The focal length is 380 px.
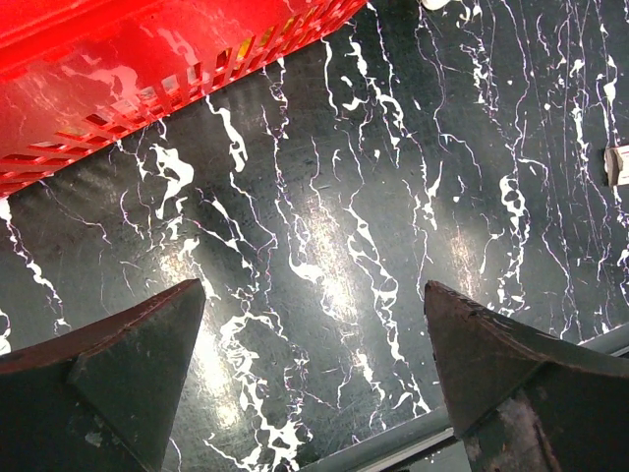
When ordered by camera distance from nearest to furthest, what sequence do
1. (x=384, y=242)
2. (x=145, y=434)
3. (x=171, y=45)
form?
(x=145, y=434) → (x=171, y=45) → (x=384, y=242)

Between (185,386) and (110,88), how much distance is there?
0.801 ft

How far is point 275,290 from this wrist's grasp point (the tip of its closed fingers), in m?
0.189

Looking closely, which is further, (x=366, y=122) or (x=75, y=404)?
(x=366, y=122)

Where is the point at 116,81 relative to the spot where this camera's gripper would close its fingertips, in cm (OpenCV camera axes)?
(-9.1, -9.3, 2.7)

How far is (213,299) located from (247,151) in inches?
4.99

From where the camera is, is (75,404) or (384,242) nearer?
(75,404)

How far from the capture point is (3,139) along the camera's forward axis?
0.169m

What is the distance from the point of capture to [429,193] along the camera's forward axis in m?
0.360

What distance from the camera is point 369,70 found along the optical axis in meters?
0.337

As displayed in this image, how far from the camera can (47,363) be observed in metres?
0.069

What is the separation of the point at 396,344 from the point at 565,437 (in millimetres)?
308

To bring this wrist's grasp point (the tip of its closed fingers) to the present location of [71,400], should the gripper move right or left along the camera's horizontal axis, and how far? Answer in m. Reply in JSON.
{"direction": "left", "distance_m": 0.044}

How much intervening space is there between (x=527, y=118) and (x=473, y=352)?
35.4cm

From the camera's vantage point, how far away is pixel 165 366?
4.50 inches

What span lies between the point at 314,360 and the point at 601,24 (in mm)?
443

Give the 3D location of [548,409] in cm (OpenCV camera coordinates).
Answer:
(4.3, 3.2, 7.0)

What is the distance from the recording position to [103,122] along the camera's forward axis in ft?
0.739

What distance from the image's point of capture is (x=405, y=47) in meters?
0.343

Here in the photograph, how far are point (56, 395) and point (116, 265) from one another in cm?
26.2

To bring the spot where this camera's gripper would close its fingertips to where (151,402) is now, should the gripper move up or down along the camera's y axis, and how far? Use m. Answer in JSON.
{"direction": "down", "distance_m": 0.026}

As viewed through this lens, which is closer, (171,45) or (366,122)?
(171,45)

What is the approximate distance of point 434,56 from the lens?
13.77 inches

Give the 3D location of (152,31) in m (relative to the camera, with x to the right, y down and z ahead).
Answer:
(-0.067, -0.085, 0.155)

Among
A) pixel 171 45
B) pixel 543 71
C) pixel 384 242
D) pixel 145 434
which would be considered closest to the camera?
pixel 145 434

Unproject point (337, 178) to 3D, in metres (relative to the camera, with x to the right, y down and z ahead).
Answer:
(0.019, -0.054, 0.338)

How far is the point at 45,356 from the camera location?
74 mm
